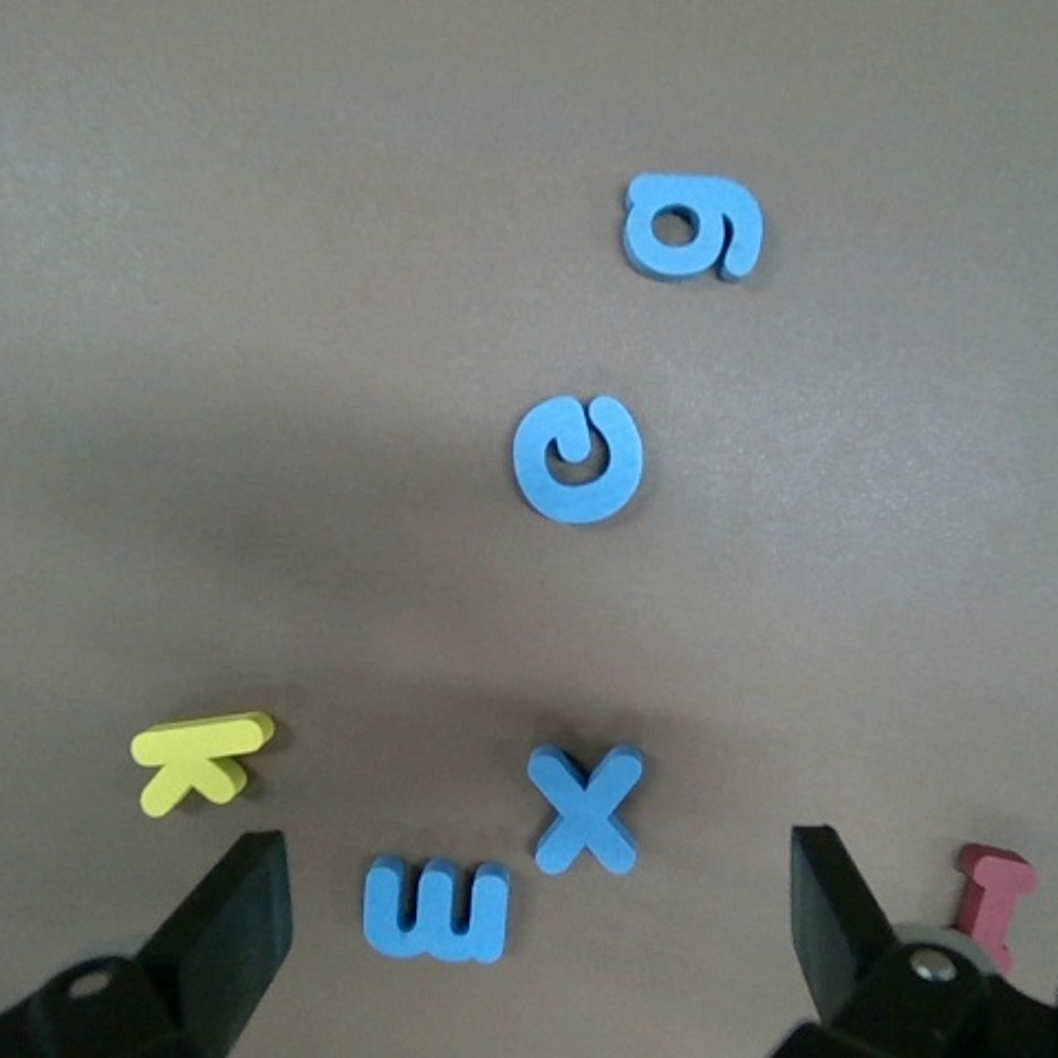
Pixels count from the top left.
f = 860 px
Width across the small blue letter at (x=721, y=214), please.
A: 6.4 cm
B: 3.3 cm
B

